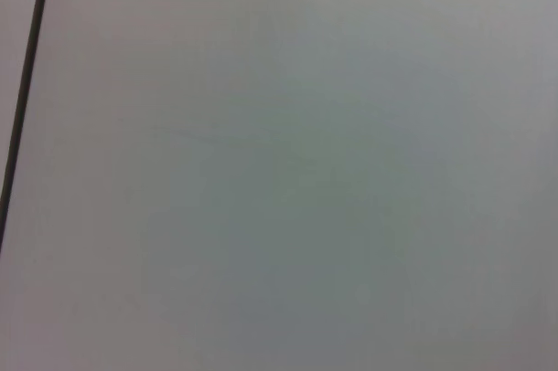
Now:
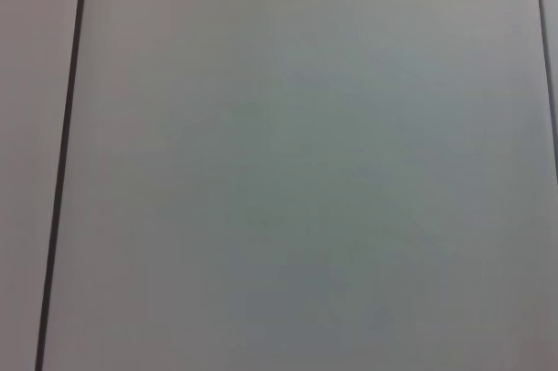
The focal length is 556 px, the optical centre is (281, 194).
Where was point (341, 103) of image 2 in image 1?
[392, 15]
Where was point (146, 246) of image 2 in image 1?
[138, 165]
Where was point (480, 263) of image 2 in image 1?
[499, 227]
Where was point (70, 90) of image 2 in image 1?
out of view
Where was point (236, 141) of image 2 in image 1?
[264, 43]
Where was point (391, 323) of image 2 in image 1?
[402, 284]
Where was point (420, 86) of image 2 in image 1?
[479, 9]
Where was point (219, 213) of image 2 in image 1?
[231, 134]
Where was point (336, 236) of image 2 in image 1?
[360, 180]
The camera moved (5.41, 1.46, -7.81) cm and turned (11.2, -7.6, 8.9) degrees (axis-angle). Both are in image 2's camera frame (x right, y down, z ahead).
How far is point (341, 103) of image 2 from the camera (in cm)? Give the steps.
Match in image 1: (392, 15)
Lens distortion: small
Without the rotation = (392, 15) rotated by (-11.2, 7.6, -8.9) degrees = (443, 105)
Disparity in x = 443 - 341 = 102 px
Pixels from centre = 443 - 281 = 162 px
Depth = (focal length × move right - pixels from centre × move ahead) / disparity = (556 × 5.41 - 162 × (-7.81)) / 102 = (3007.96 - (-1265.22)) / 102 = 4273.18 / 102 = 41.9 cm
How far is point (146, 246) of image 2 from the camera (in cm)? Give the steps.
Match in image 1: (138, 165)
Lens distortion: small
Without the rotation = (138, 165) rotated by (-11.2, 7.6, -8.9) degrees = (219, 290)
Disparity in x = 219 - 146 = 73 px
Pixels from centre = 219 - 281 = -62 px
Depth = (focal length × move right - pixels from centre × move ahead) / disparity = (556 × 5.41 - (-62) × (-7.81)) / 73 = (3007.96 - 484.22) / 73 = 2523.74 / 73 = 34.6 cm
